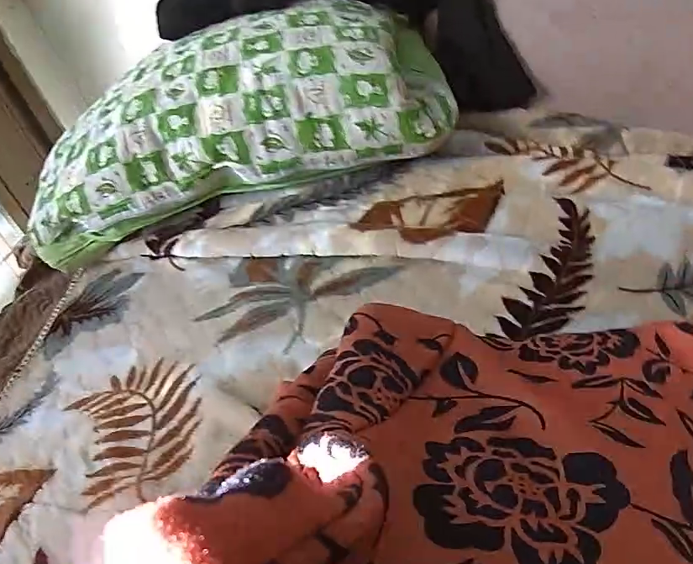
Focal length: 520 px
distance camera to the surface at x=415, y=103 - 48.1 centimeters.
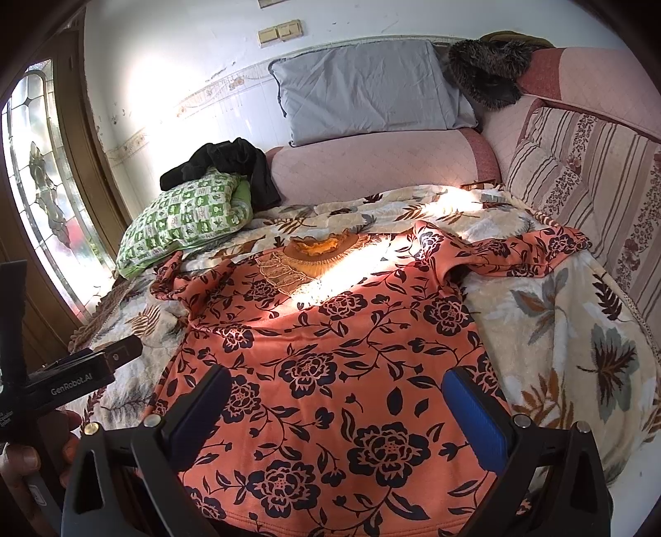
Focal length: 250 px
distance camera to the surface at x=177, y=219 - 61.1 centimeters.
